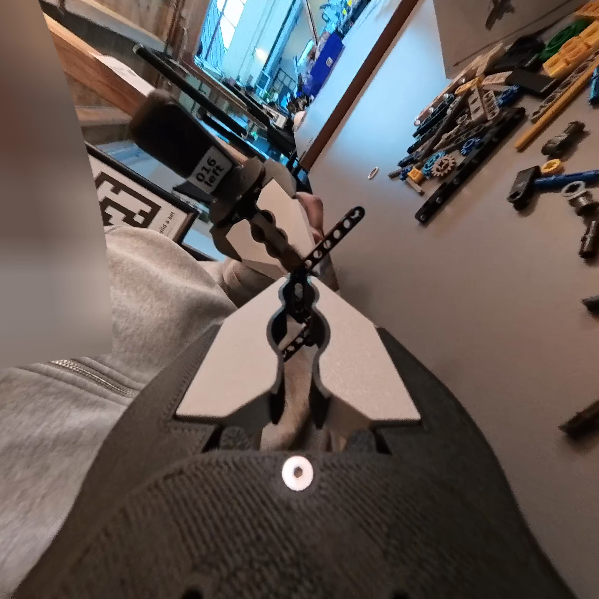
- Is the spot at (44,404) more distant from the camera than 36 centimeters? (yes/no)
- No
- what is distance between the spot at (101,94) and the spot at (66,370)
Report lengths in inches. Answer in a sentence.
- A straight line from the spot at (101,94) to the spot at (66,370) would be 85.0 inches long.
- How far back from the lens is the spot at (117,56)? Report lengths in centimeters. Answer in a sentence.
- The range from the camera to the spot at (117,56) is 347.1 centimeters.
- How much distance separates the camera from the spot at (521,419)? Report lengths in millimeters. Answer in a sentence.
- In camera coordinates, the spot at (521,419) has a depth of 99 millimeters.
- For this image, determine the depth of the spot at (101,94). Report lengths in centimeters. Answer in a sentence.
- The estimated depth of the spot at (101,94) from the camera is 154.7 centimeters.
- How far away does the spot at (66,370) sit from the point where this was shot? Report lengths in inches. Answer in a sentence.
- The spot at (66,370) lies at roughly 7.6 inches from the camera.
